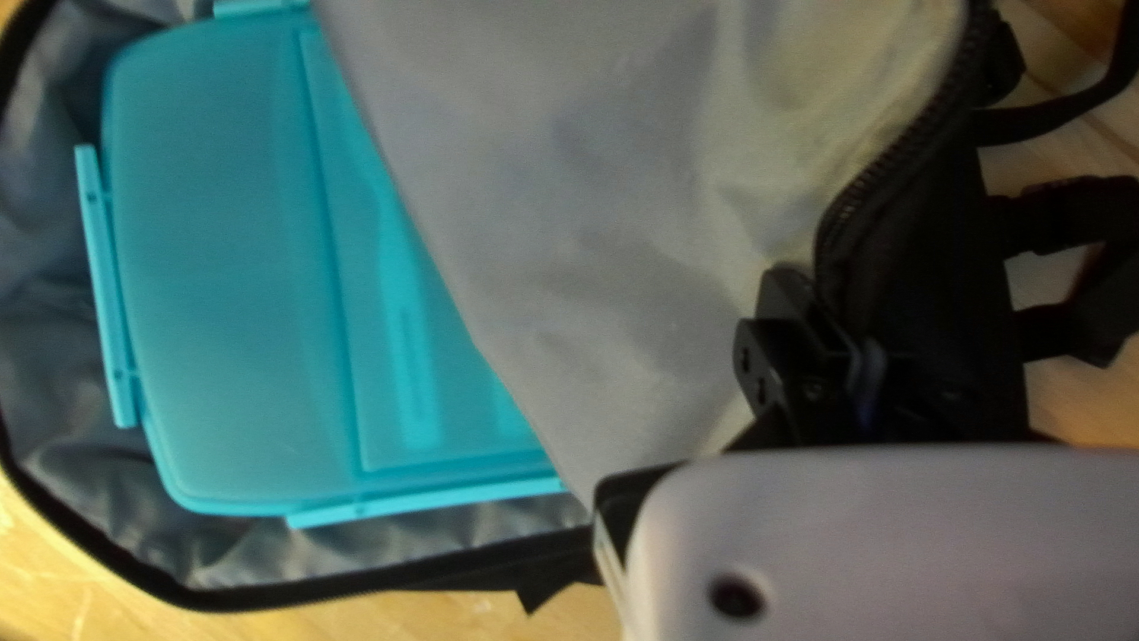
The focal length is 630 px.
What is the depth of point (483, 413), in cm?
23.9
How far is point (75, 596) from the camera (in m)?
0.329
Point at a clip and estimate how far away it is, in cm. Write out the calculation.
Pixel: (107, 284)
Edges: (85, 145), (129, 428)
Size in the image = sqrt((129 - 85)^2 + (428 - 145)^2) = 286 px
True size: about 11.1 cm
Depth = focal length * true size / size in the image = 630 * 11.1 / 286 = 24.5 cm
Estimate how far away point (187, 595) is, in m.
0.259
